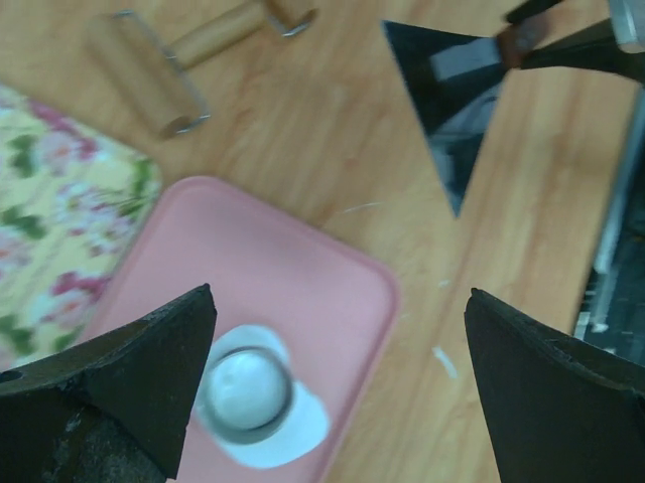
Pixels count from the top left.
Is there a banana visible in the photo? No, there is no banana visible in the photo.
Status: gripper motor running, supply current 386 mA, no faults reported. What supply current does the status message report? 386 mA
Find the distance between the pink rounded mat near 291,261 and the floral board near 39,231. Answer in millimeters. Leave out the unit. 200
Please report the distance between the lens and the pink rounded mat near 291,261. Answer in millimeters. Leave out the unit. 379
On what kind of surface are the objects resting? A wood-grain surface
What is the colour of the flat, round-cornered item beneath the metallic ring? The flat, round-cornered item is pink.
